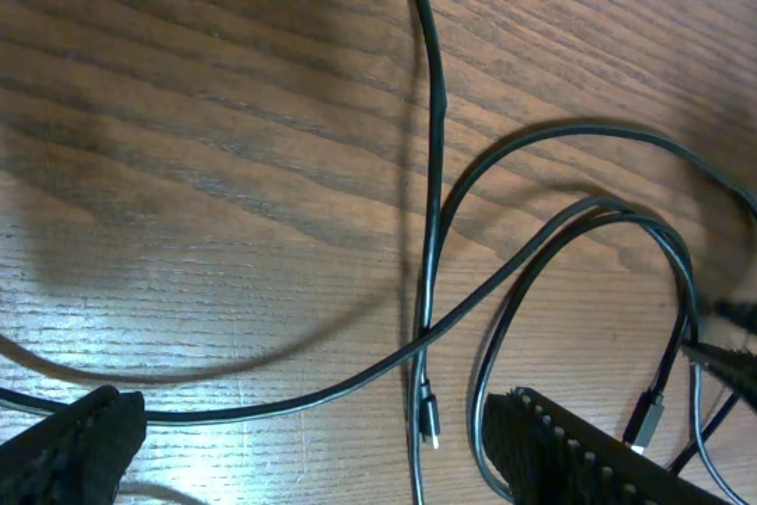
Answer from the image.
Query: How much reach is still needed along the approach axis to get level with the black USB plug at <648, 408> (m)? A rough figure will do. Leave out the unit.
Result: 0.13
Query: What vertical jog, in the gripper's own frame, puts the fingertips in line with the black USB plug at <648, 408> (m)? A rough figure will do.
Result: 0.13 down
